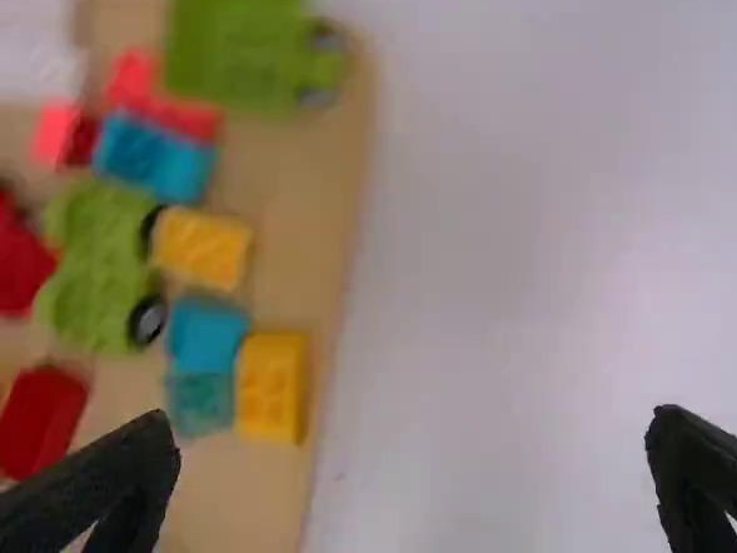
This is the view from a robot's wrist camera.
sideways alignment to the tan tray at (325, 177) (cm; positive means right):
-4.6
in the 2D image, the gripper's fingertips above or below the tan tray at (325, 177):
below
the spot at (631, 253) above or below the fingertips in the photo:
above
